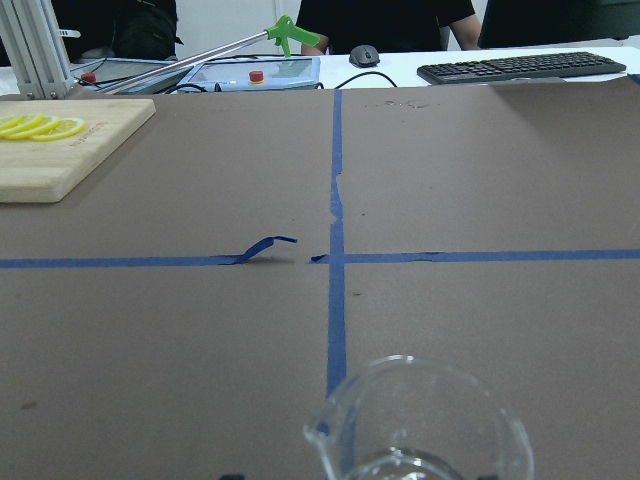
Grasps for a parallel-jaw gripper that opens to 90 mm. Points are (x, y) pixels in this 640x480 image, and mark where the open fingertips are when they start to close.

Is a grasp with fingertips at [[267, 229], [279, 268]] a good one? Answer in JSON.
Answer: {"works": true}

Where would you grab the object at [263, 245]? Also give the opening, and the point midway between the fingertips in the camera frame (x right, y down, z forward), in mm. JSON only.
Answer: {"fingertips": [[253, 241], [267, 261]], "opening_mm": 27, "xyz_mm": [-42, 9, 322]}

